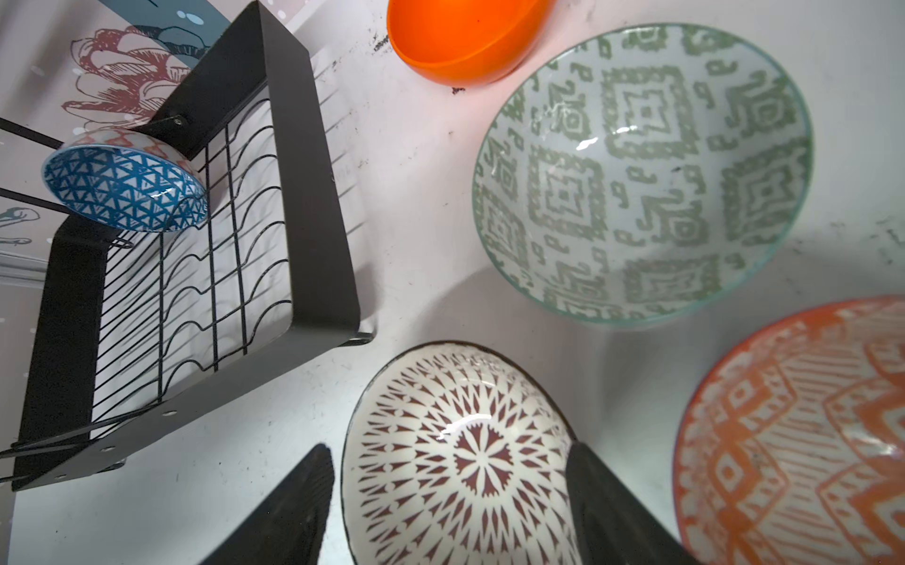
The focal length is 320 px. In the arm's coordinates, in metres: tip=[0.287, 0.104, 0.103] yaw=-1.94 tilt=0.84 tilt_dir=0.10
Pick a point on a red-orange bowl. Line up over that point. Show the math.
Red-orange bowl: pixel (793, 440)
Where the gripper would land: (520, 423)
Offset right in the picture: about 0.105 m
Offset up in the picture: about 0.001 m
Picture right, in the arm's axes = (cos(yaw), sin(yaw)) = (cos(-1.94), sin(-1.94)) = (-0.361, -0.933)
Picture up, in the arm's axes = (-sin(yaw), cos(yaw)) = (0.933, -0.361)
Move = offset right * picture right + offset up * picture up = 0.105 * (-0.361, -0.933) + 0.001 * (0.933, -0.361) = (-0.037, -0.098) m
Goal = tip + move = (0.287, 0.104) + (-0.037, -0.098) = (0.250, 0.006) m
Length of the move = sqrt((-0.037)^2 + (-0.098)^2) = 0.105 m
Lined up already (within 0.02 m)? 0.105 >= 0.02, so no
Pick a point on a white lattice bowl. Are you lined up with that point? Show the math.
White lattice bowl: pixel (441, 415)
Where the gripper would land: (520, 423)
Offset right in the picture: about -0.044 m
Offset up in the picture: about 0.000 m
Picture right, in the arm's axes = (cos(yaw), sin(yaw)) = (cos(-1.94), sin(-1.94)) = (-0.361, -0.933)
Picture up, in the arm's axes = (-sin(yaw), cos(yaw)) = (0.933, -0.361)
Move = offset right * picture right + offset up * picture up = -0.044 * (-0.361, -0.933) + 0.000 * (0.933, -0.361) = (0.016, 0.041) m
Goal = tip + move = (0.287, 0.104) + (0.016, 0.041) = (0.303, 0.145) m
Length of the move = sqrt(0.016^2 + 0.041^2) = 0.044 m
Lined up (within 0.02 m)? 0.044 >= 0.02, so no
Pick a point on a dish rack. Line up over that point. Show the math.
Dish rack: pixel (314, 196)
Where the gripper would land: (520, 423)
Offset right in the picture: about -0.125 m
Offset up in the picture: about 0.130 m
Picture right, in the arm's axes = (cos(yaw), sin(yaw)) = (cos(-1.94), sin(-1.94)) = (-0.361, -0.933)
Picture up, in the arm's axes = (-sin(yaw), cos(yaw)) = (0.933, -0.361)
Move = offset right * picture right + offset up * picture up = -0.125 * (-0.361, -0.933) + 0.130 * (0.933, -0.361) = (0.166, 0.070) m
Goal = tip + move = (0.287, 0.104) + (0.166, 0.070) = (0.453, 0.174) m
Length of the move = sqrt(0.166^2 + 0.070^2) = 0.180 m
Lined up already (within 0.02 m)? 0.180 >= 0.02, so no
